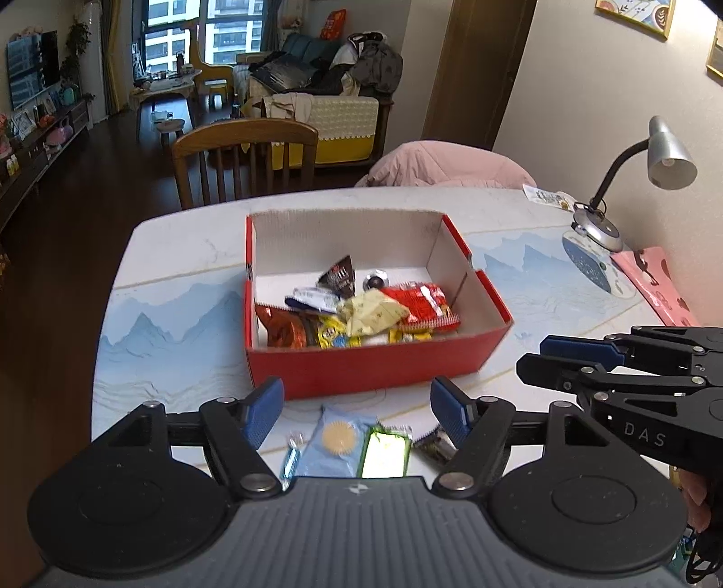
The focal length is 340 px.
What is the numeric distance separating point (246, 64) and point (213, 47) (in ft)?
2.256

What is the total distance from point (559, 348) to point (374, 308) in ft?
0.816

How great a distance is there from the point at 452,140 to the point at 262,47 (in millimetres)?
3269

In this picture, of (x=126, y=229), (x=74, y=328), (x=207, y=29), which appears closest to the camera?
(x=74, y=328)

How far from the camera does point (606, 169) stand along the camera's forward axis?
84.4 centimetres

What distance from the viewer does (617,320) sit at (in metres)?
0.547

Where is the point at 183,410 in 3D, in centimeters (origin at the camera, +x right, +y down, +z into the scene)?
(-19.6, 12.4, 33.2)

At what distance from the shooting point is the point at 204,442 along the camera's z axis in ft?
0.283

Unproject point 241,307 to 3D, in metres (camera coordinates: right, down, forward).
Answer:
(-0.159, 0.009, 0.444)

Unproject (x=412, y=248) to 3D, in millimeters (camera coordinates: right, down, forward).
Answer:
(85, -81, 516)

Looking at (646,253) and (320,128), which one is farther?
(320,128)

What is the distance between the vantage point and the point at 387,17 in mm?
1730

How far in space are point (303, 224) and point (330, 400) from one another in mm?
231

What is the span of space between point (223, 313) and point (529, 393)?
1.418ft

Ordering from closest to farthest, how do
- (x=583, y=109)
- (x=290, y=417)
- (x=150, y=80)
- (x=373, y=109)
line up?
(x=290, y=417) → (x=583, y=109) → (x=373, y=109) → (x=150, y=80)

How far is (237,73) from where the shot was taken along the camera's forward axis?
318.7 cm

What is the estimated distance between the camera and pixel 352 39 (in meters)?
1.789

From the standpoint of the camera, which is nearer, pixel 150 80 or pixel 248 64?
pixel 150 80

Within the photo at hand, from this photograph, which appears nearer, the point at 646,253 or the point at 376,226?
the point at 376,226

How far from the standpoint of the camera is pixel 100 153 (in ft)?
7.769

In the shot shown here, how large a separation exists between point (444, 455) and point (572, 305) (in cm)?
42.5

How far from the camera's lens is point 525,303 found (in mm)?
535

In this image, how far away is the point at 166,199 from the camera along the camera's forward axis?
189.7 cm
